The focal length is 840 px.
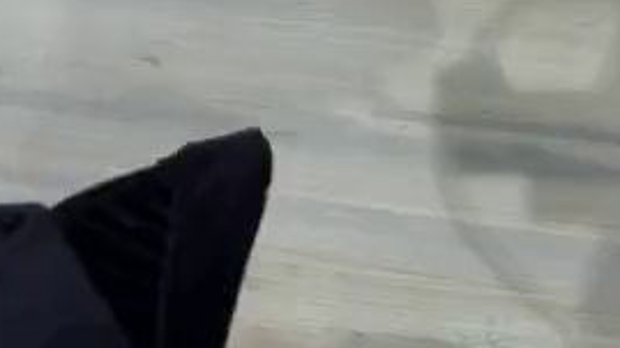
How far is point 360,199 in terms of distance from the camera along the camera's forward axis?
508 millimetres

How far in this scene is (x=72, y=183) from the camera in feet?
1.786

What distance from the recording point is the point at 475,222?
49.6cm

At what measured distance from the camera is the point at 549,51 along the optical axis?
1.534 ft

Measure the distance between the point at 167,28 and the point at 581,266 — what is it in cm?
28.2

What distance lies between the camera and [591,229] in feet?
1.581

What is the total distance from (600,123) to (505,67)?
64 millimetres

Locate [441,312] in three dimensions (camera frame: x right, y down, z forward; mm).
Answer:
(79, 83, 511)

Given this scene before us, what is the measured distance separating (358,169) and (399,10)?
97mm

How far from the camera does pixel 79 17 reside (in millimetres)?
523

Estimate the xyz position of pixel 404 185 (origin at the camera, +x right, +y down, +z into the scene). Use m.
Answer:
(0.056, 0.007, 0.501)

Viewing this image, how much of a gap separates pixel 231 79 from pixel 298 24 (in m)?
0.052

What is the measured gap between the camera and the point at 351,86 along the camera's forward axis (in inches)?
19.53

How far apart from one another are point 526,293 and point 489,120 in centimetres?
10.6

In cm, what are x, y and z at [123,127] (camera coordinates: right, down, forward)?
(-10.9, -2.9, 53.1)

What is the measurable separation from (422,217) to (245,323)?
127 millimetres

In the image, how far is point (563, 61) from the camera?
46.7 centimetres

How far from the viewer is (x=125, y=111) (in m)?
0.528
